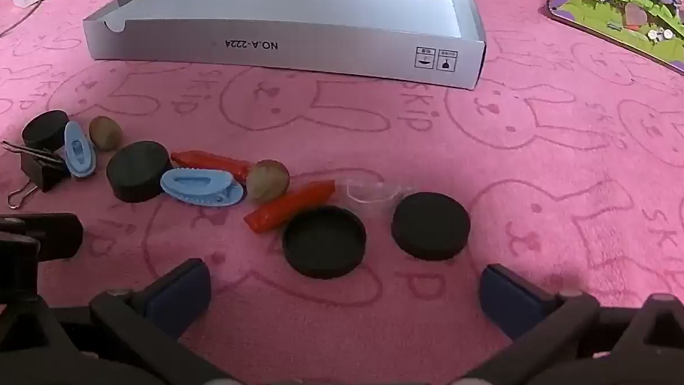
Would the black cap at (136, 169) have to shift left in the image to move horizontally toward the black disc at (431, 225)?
No.
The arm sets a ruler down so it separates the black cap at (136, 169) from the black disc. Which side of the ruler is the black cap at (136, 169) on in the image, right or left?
Left.
